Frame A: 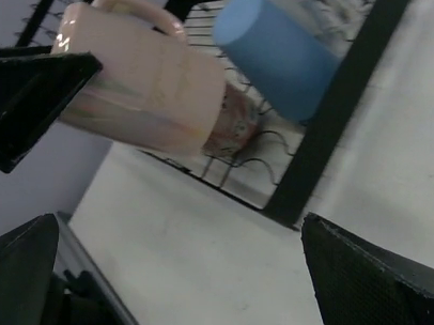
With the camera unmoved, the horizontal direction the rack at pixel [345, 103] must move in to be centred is left.
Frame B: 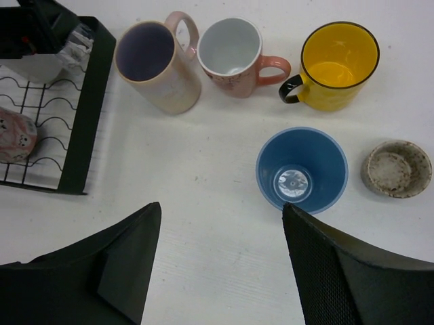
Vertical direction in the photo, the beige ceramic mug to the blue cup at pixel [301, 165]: down.
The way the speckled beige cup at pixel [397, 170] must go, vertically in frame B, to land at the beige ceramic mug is up.
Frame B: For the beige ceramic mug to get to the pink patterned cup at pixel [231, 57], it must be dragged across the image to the right.
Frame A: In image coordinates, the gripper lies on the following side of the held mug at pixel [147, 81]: right.
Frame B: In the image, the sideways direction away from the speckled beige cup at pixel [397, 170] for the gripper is left.
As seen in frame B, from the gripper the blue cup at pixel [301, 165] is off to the right.
